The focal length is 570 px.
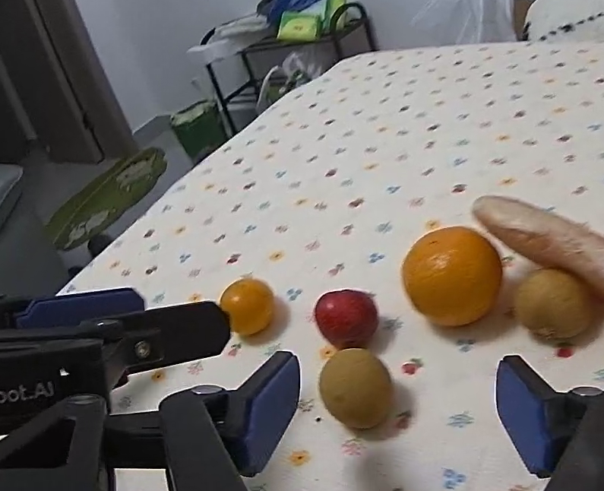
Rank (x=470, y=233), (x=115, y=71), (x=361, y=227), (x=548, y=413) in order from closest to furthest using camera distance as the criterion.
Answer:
1. (x=548, y=413)
2. (x=470, y=233)
3. (x=361, y=227)
4. (x=115, y=71)

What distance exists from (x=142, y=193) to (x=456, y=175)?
7.183 feet

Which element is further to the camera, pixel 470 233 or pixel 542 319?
pixel 470 233

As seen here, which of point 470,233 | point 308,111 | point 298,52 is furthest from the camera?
point 298,52

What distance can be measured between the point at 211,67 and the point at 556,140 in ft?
6.440

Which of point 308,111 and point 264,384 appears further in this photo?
point 308,111

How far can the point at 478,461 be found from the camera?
16.4 centimetres

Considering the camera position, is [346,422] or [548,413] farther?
[346,422]

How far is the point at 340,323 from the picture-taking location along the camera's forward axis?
0.214 m

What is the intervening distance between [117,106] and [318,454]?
2748mm

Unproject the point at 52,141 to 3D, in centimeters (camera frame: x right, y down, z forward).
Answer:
(-149.6, -58.9, 308.7)

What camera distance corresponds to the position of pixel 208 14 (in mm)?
2224

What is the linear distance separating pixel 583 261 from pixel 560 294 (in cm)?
1.4

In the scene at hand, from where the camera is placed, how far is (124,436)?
89mm

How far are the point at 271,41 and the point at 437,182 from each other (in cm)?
172.9

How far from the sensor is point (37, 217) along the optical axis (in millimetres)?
1500

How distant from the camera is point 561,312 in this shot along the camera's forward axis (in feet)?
0.586

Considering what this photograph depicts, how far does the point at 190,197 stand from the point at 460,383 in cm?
25.1

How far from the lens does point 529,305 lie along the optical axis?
18.6 centimetres

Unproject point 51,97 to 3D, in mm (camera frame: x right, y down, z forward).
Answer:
(-1380, -771, 2786)

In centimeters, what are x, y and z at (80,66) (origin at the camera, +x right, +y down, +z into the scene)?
(-110.5, -84.8, 252.9)

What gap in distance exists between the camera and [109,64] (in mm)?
2583

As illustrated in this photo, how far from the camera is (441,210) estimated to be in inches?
10.97
